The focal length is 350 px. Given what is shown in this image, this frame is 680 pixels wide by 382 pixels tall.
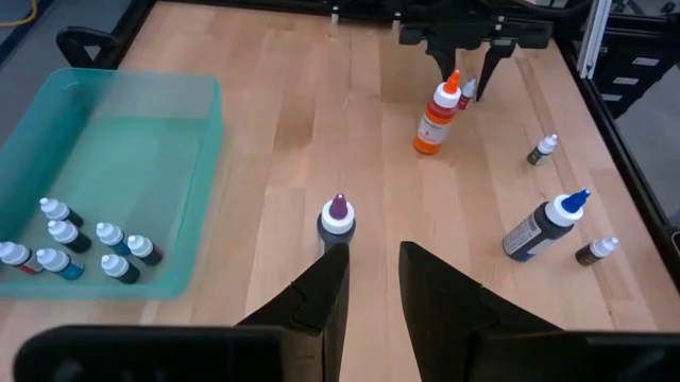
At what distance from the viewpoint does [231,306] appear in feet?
1.082

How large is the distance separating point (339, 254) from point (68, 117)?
0.460 metres

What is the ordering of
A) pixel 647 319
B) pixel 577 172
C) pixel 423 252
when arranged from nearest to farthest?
pixel 423 252 < pixel 647 319 < pixel 577 172

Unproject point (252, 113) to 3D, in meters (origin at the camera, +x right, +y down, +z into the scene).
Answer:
(-0.123, -0.111, 0.468)

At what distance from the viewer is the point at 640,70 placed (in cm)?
65.8

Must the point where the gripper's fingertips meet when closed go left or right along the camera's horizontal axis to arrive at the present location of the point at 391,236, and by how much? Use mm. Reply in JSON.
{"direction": "right", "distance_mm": 44}

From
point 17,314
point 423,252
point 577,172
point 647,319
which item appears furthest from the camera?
point 577,172

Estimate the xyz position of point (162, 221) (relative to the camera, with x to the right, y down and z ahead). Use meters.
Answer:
(-0.196, 0.029, 0.371)

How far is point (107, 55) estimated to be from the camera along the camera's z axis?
483 millimetres

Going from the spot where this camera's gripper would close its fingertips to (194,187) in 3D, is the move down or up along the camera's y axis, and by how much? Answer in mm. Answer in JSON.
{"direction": "up", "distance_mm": 26}

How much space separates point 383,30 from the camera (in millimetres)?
597

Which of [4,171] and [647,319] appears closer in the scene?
[4,171]

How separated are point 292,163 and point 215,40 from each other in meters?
0.277

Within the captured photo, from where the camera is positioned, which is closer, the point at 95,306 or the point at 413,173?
the point at 95,306

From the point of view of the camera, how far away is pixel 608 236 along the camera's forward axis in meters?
0.408

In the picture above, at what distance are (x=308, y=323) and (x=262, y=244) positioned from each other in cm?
32.1

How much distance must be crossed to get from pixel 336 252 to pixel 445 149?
39.9cm

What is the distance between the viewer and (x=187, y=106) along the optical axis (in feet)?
1.434

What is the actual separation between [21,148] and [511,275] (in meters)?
0.525

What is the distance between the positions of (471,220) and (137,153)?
0.409 m

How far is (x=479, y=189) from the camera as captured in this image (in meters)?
0.430

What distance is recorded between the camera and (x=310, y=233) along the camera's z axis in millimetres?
378

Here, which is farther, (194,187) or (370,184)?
(370,184)

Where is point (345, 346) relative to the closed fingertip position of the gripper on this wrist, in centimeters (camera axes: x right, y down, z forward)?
(-0.8, 12.3, 21.0)

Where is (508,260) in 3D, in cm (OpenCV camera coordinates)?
(18.4, 7.4, 38.0)

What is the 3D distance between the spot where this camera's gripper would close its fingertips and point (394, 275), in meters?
0.264

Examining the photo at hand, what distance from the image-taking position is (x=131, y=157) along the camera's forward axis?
16.18 inches
